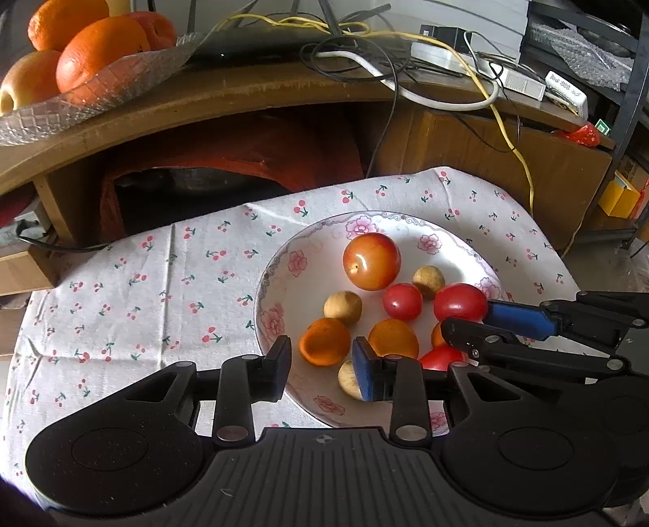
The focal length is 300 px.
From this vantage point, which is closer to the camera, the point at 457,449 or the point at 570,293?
the point at 457,449

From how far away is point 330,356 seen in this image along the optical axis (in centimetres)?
17.6

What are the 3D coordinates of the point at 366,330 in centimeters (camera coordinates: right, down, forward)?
(3.0, 4.0, 20.9)

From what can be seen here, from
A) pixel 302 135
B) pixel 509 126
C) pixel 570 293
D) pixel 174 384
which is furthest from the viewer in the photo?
pixel 302 135

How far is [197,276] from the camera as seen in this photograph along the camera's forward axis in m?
0.245

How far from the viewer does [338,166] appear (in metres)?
0.407

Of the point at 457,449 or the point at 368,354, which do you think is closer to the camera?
the point at 457,449

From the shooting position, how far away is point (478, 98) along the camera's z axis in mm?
260

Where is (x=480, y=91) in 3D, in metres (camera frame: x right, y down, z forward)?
(0.175, -0.204, 0.262)

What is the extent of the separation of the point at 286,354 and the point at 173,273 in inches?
6.72

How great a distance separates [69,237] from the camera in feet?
0.804

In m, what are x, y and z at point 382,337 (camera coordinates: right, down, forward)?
(0.036, 0.039, 0.181)

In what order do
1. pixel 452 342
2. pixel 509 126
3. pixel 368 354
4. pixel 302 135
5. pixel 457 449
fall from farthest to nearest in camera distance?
1. pixel 302 135
2. pixel 509 126
3. pixel 452 342
4. pixel 368 354
5. pixel 457 449

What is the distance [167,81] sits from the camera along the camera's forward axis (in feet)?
0.743

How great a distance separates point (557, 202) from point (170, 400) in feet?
1.843

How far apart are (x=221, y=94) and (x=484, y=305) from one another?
237 millimetres

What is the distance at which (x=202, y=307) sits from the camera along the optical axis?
0.745ft

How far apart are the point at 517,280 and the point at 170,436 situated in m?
0.297

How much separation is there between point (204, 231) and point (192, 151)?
102 millimetres

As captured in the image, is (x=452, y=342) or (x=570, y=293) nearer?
(x=452, y=342)

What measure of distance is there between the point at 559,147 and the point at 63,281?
0.650 m

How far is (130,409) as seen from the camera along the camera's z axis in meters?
0.060

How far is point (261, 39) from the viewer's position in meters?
0.269
